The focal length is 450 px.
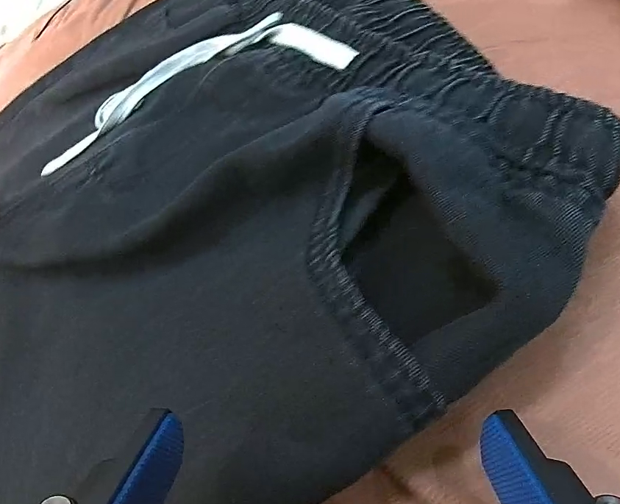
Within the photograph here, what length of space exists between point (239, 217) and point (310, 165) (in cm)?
3.4

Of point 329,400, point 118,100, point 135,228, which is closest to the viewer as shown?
point 329,400

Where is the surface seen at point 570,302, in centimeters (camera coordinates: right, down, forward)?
(8.9, 1.6, 14.1)

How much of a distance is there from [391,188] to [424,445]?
0.087 m

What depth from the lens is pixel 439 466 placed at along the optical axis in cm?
12.8

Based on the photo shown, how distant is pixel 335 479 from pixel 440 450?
35 mm

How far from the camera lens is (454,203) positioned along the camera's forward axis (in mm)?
136

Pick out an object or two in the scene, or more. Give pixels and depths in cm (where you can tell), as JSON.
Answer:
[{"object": "stretchy waistband", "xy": [455, 85]}, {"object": "open pocket", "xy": [411, 269], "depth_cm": 14.7}]

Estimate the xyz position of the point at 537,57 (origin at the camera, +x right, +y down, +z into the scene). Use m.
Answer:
(0.116, -0.104, 0.206)

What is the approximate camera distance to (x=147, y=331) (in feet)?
0.552

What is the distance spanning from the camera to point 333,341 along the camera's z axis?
13.5 cm

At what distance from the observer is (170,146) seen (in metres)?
0.217

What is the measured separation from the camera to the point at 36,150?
0.963 ft

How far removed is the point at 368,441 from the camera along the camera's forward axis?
0.120 m

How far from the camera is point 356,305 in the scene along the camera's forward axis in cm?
13.6

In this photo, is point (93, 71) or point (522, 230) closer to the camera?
point (522, 230)

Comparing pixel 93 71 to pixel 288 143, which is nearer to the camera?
pixel 288 143

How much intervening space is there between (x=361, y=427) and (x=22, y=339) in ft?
0.568
